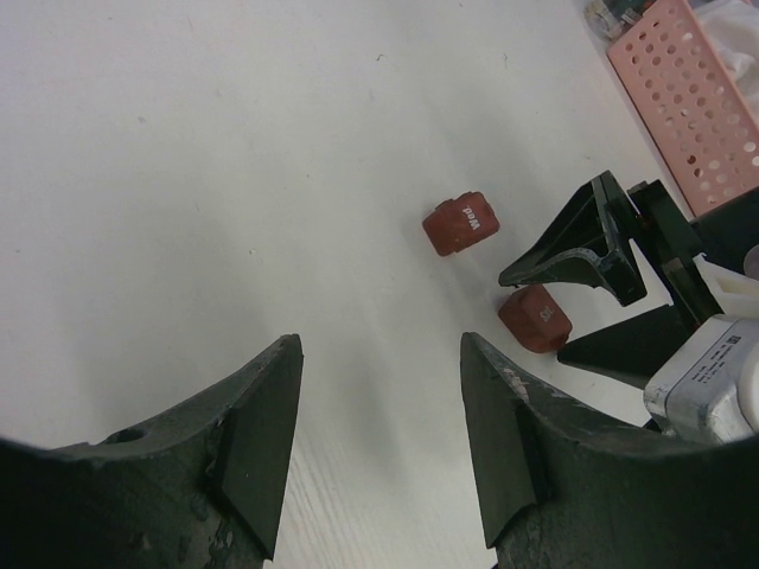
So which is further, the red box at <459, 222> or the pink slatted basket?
the pink slatted basket
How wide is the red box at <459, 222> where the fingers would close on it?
~2.9 cm
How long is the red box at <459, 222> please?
~4.2 cm
